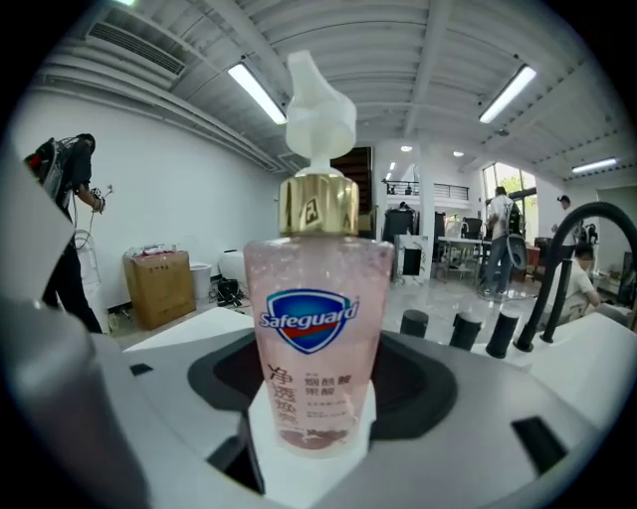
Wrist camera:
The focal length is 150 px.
The real-world distance between the point at (x=187, y=231) and the point at (x=214, y=291) is approximately 3.3 feet.
Along the optical axis, the point at (x=236, y=166) is offset behind the point at (x=187, y=231) by 2.4 feet.
The point at (x=214, y=291) appears at a camera distance of 6.0 feet.
Between the point at (x=365, y=193) and the point at (x=208, y=139), the object deeper in the scene is the point at (x=365, y=193).
